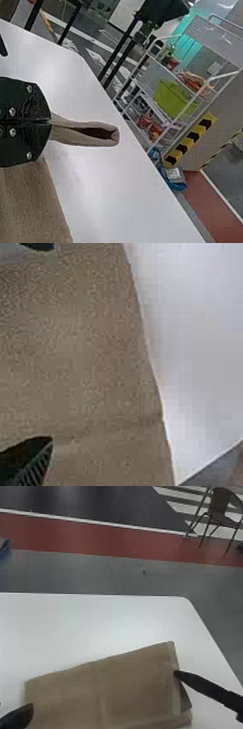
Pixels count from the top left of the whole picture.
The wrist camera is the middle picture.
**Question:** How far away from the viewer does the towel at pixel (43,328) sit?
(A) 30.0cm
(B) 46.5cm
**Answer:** A

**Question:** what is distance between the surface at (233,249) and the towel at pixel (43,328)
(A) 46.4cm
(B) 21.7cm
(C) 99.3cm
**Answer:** B

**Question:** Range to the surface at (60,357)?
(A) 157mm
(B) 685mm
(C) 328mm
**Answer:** C

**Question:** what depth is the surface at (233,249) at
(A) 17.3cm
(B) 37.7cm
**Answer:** B

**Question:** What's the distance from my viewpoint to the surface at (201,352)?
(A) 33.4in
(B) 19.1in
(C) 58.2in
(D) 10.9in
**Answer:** B

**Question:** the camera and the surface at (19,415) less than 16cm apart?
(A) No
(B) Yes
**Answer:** A

